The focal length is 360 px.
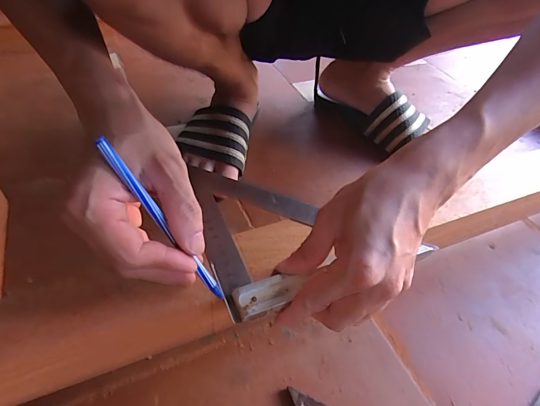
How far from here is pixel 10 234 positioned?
0.428 m

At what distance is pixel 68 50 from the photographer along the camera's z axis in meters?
0.277

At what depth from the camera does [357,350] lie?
1.171 ft

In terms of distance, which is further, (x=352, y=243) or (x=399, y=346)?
(x=399, y=346)

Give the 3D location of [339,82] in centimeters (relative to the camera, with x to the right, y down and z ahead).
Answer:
(11.8, -20.4, 60.8)

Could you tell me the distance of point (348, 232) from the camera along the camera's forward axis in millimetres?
244

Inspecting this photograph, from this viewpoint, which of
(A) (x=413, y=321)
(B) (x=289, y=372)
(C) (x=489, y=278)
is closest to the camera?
(B) (x=289, y=372)

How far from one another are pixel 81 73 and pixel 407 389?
0.387 m

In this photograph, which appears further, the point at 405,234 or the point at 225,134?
the point at 225,134

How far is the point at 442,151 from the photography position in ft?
0.813

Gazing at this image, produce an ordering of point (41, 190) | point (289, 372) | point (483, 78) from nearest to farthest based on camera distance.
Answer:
point (289, 372) → point (41, 190) → point (483, 78)

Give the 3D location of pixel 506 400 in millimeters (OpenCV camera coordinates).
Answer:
(222, 184, 337)

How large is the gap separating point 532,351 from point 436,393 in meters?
0.122

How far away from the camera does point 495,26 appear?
448 millimetres

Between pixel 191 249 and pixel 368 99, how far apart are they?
1.453 ft

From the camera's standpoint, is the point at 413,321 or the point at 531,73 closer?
the point at 531,73

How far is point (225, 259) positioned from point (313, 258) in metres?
0.073

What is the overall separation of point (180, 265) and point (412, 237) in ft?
0.521

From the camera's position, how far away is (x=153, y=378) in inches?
12.84

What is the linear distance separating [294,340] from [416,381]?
121 mm

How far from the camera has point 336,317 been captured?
26.1 cm

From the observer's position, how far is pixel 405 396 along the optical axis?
33.2 cm

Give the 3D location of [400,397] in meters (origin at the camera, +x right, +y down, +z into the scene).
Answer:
(0.120, 0.179, 0.331)
